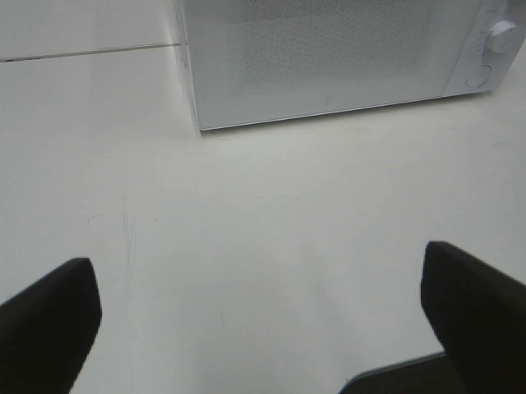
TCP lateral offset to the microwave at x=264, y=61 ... Right: 1 centimeter
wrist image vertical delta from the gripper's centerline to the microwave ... Up: 3 centimeters
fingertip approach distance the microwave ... 39 centimeters
